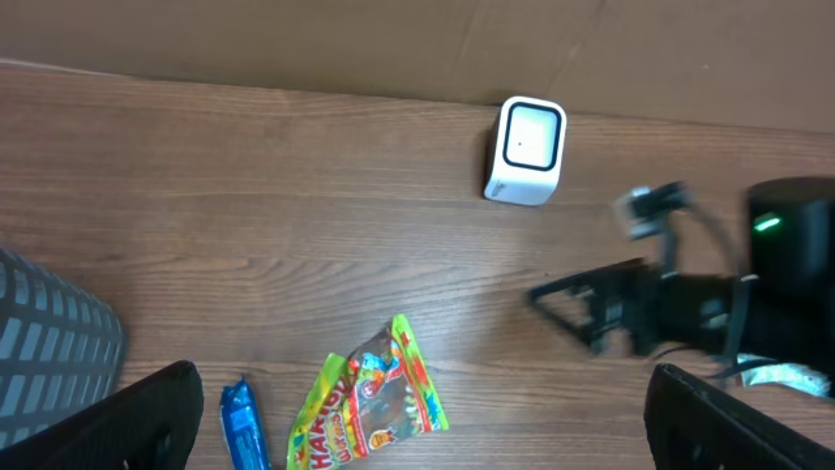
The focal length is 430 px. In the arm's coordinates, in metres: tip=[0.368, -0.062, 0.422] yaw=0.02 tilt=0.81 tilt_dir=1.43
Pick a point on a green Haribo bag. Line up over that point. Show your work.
Green Haribo bag: at (372, 411)
Spot straight below the gripper: (358, 387)
Offset right in the picture ~ 0.016 m
Offset up in the picture ~ -0.025 m
Picture right, in the arm's axes = (cos(yaw), sin(yaw)) = (cos(0.02), sin(0.02)) = (1.000, 0.020)
Picture up, in the arm's axes = (-sin(yaw), cos(yaw)) = (-0.020, 1.000)
Move = offset right * picture right + offset up * picture up = 0.016 * (1.000, 0.020) + (-0.025) * (-0.020, 1.000) = (0.017, -0.025) m
Target = tip + move = (0.368, -0.062) + (0.017, -0.025) = (0.385, -0.087) m
Distance to move = sqrt(0.017**2 + (-0.025)**2) = 0.030 m
Lined up before moving (within 0.02 m)? 0.030 >= 0.02, so no
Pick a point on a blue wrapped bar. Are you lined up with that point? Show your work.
Blue wrapped bar: at (242, 424)
Spot straight below the gripper: (358, 387)
Offset right in the picture ~ -0.115 m
Offset up in the picture ~ -0.038 m
Picture right, in the arm's axes = (cos(yaw), sin(yaw)) = (cos(0.02), sin(0.02)) = (1.000, 0.020)
Picture up, in the arm's axes = (-sin(yaw), cos(yaw)) = (-0.020, 1.000)
Move = offset right * picture right + offset up * picture up = -0.115 * (1.000, 0.020) + (-0.038) * (-0.020, 1.000) = (-0.114, -0.040) m
Target = tip + move = (0.368, -0.062) + (-0.114, -0.040) = (0.254, -0.102) m
Distance to move = sqrt((-0.114)**2 + (-0.040)**2) = 0.121 m
Lined up (within 0.02 m)? 0.121 >= 0.02, so no
